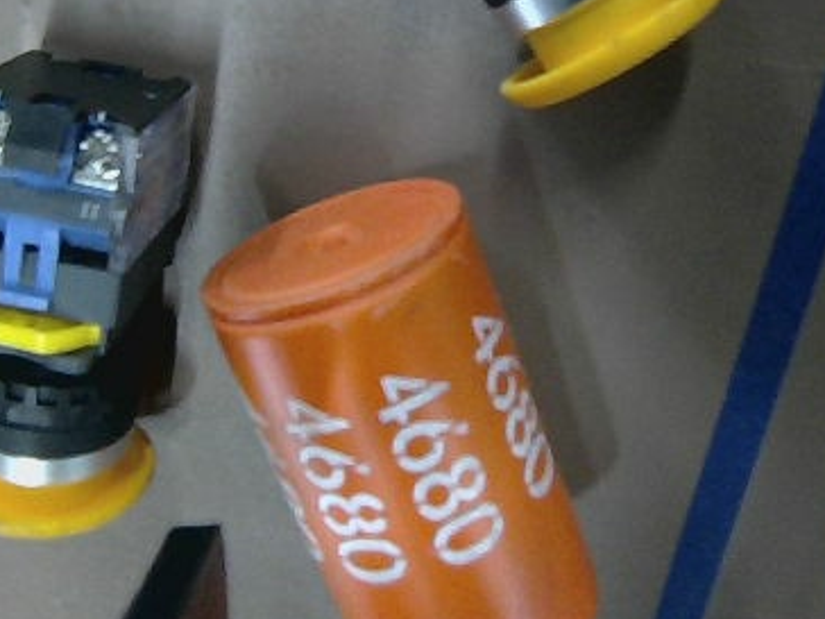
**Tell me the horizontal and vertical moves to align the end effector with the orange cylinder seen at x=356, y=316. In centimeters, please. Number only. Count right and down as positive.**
(-2.7, -3.5)

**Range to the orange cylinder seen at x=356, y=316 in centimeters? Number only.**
15.5

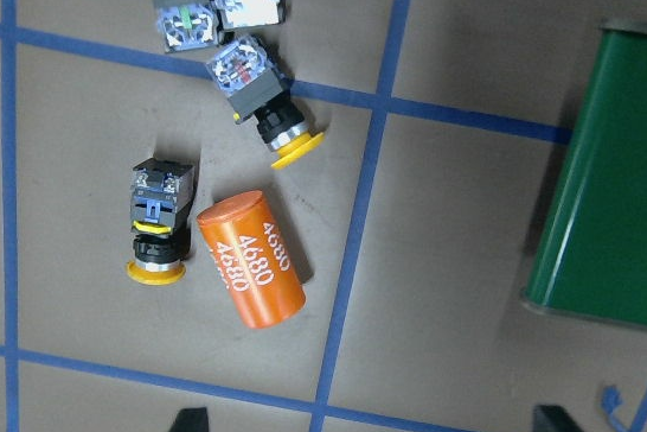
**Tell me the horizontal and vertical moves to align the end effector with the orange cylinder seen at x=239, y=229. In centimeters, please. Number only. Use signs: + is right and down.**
(-6.9, -3.1)

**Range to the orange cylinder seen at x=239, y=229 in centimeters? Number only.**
33.6

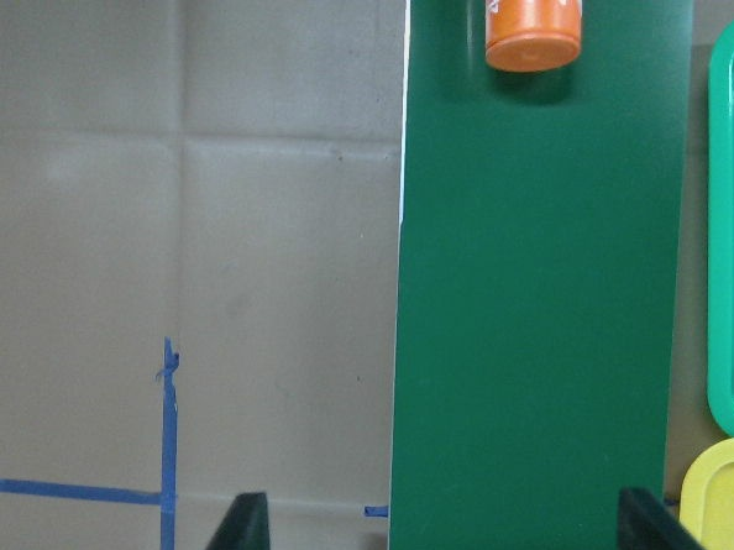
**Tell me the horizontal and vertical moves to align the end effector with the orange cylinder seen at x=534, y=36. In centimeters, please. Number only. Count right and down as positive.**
(5.1, -16.9)

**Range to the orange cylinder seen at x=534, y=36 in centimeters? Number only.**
26.4

